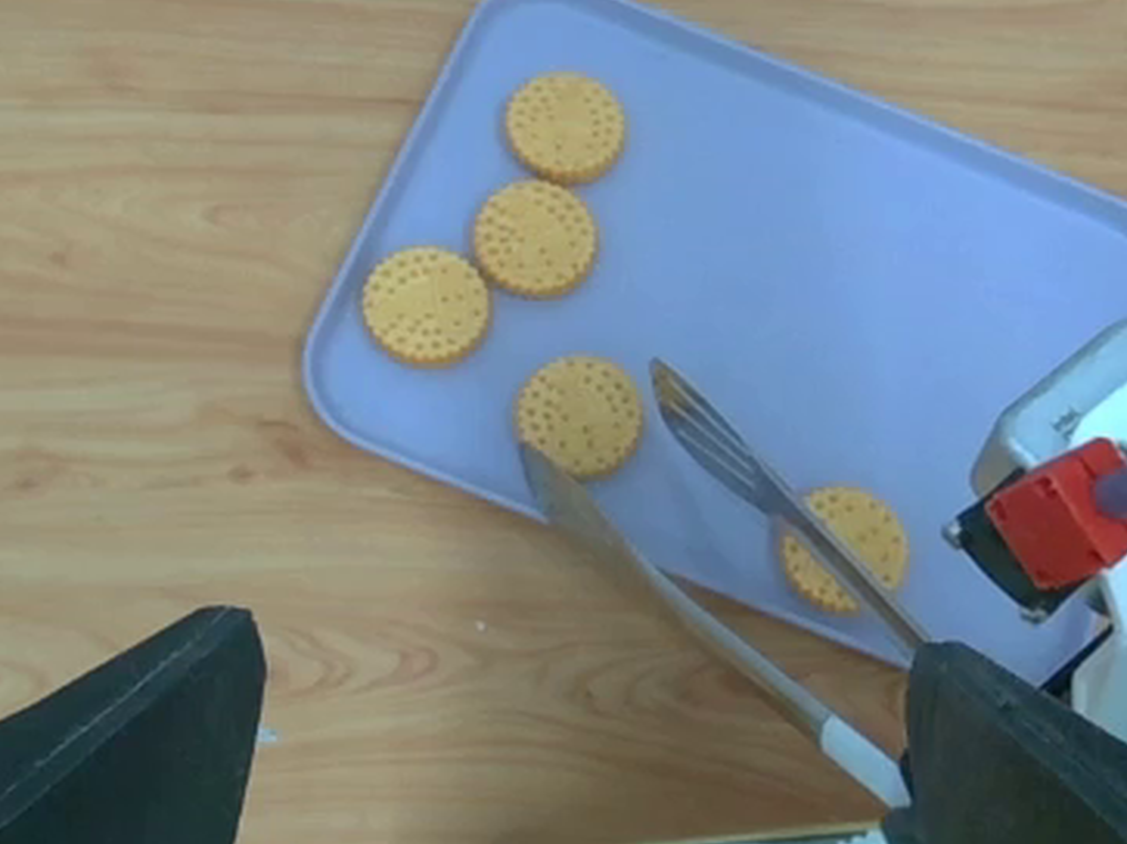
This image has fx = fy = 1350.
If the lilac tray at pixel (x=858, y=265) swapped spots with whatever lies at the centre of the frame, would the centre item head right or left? right
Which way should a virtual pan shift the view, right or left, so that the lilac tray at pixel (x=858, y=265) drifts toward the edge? left
